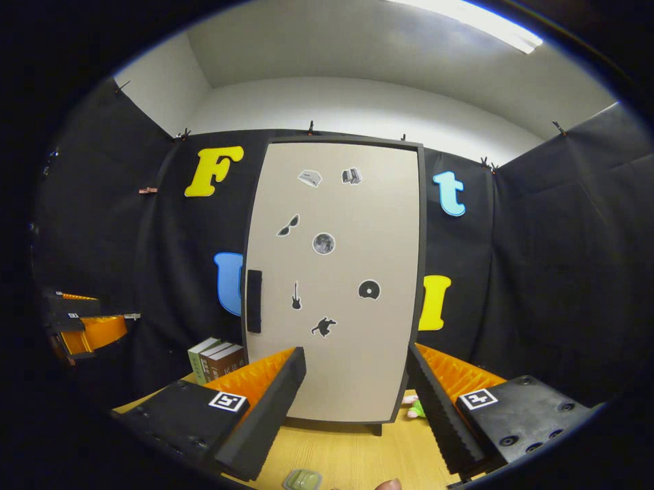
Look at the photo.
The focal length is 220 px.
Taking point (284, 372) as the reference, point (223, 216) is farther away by 77.6 cm.
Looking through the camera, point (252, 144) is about 94.7 cm away.
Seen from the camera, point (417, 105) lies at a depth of 115.8 cm.
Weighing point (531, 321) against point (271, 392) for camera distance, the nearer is point (271, 392).
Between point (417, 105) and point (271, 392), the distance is 174.6 cm.
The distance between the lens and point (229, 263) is 84.4 cm.
